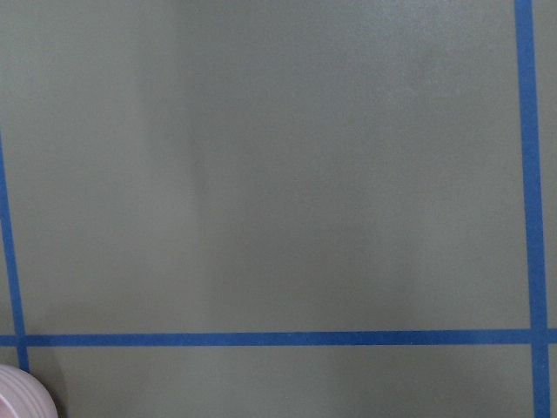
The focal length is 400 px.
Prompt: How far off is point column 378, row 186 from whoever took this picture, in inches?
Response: 10.7 in

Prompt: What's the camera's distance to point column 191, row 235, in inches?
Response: 11.8 in

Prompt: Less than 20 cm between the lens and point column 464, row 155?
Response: Nope

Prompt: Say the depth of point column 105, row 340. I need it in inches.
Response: 12.6 in

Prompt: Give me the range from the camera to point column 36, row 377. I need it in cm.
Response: 33.5 cm

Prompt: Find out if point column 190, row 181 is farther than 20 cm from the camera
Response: Yep

